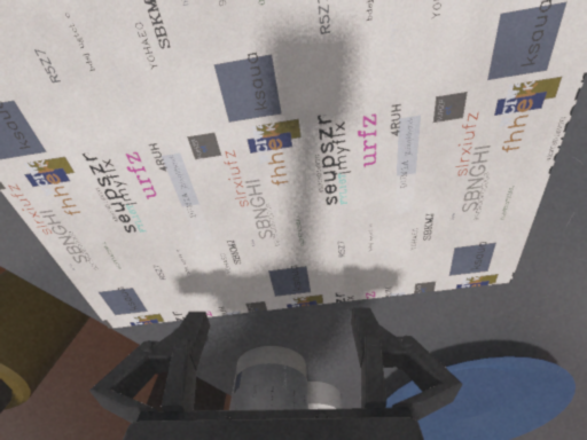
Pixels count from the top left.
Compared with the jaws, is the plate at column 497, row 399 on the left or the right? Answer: Right
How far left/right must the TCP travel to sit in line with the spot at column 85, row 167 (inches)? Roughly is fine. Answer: 4 inches left
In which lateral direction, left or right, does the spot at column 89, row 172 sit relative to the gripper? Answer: Left
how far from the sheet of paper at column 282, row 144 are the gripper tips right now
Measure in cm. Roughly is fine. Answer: Approx. 9 centimeters
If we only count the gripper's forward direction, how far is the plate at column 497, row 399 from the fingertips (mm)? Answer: Approx. 39 millimeters
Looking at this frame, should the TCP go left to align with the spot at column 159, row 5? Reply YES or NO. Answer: YES
